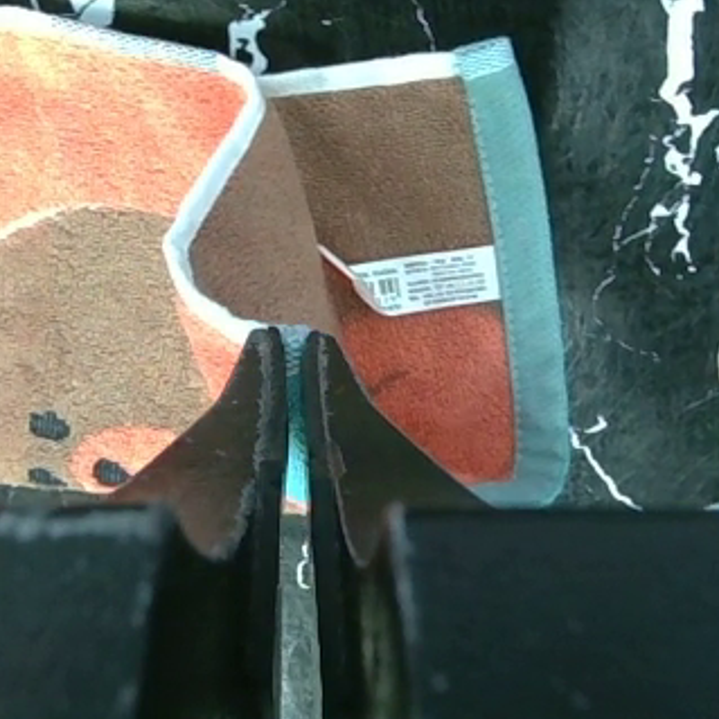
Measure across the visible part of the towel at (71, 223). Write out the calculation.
Physical size: about 13.3 cm
Edge pixels: (68, 488), (74, 24)
Size in pixels = sqrt((74 - 68)^2 + (488 - 24)^2) = 464 px
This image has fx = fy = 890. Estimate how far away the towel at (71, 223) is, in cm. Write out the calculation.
Distance from the camera = focal length * physical size / size in pixels = 890 * 13.3 / 464 = 25.5 cm
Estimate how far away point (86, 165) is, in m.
0.233
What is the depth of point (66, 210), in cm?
23.8
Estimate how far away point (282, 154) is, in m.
0.219
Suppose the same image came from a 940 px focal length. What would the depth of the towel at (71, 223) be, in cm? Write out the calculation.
Distance from the camera = focal length * physical size / size in pixels = 940 * 13.3 / 464 = 26.9 cm
